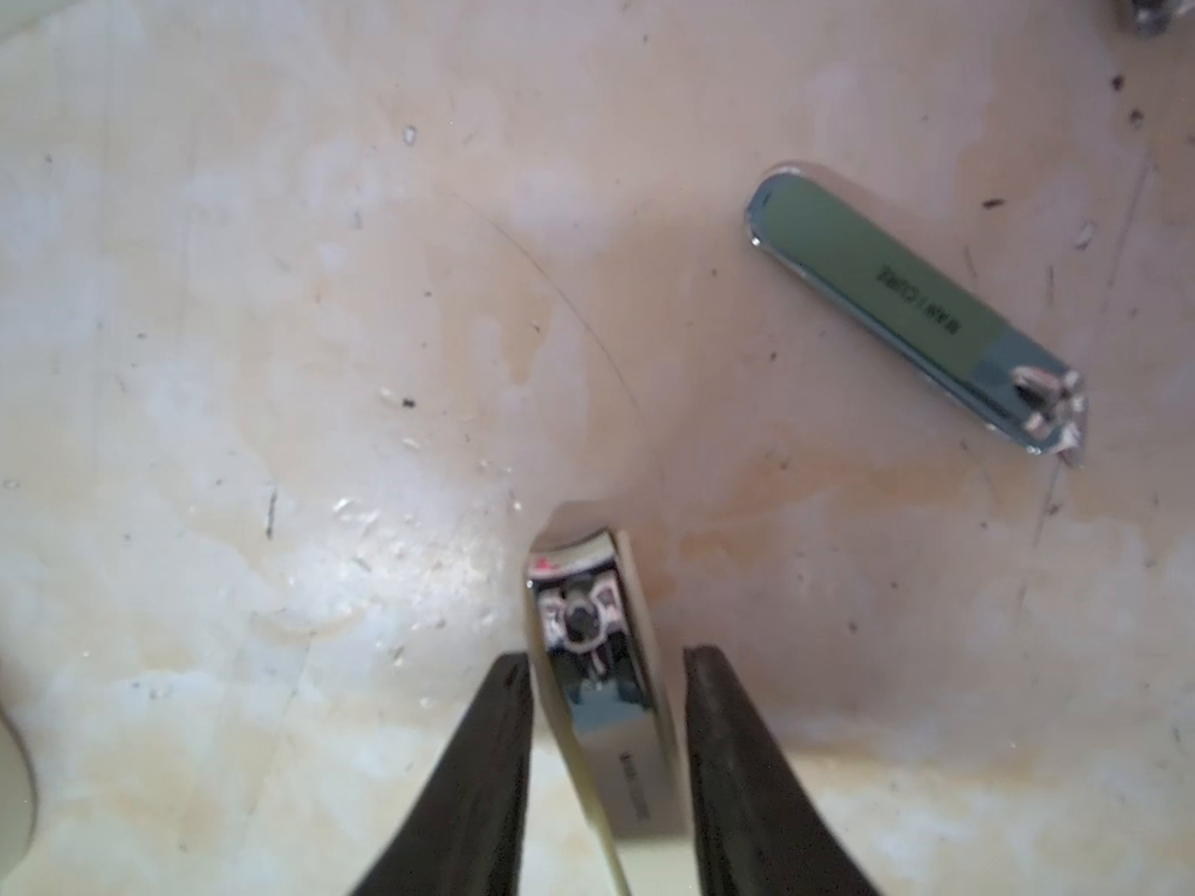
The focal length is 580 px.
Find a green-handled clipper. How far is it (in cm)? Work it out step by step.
Position in the image: (907, 303)
Endpoints: (755, 193), (1084, 437)
Span in pixels = sqrt((1084 - 755)**2 + (437 - 193)**2) = 410 px
Actual span ~ 6.5 cm
Depth = focal length * actual span / span in pixels = 580 * 6.5 / 410 = 9.2 cm
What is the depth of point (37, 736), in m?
0.113
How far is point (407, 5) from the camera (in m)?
0.092
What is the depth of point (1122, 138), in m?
0.089
